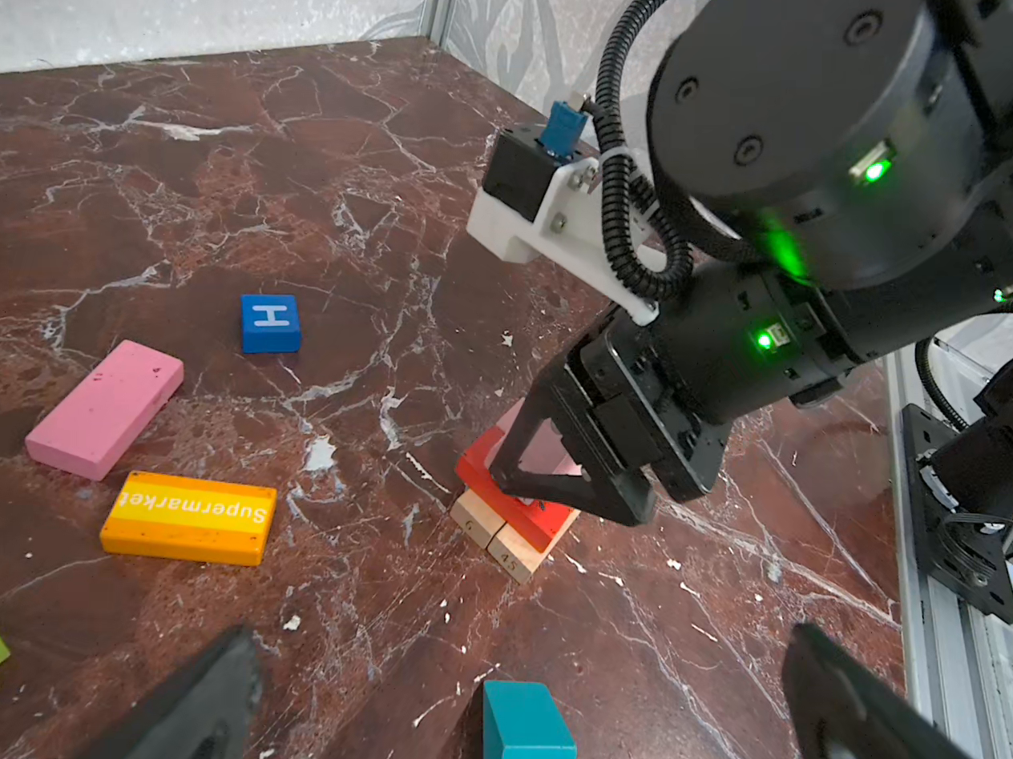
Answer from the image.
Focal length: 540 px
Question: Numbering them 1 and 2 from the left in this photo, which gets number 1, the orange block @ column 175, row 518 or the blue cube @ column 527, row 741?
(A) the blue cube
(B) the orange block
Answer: B

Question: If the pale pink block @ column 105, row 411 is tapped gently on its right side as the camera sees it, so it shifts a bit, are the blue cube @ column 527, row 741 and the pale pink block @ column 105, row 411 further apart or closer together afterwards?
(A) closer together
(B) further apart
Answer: B

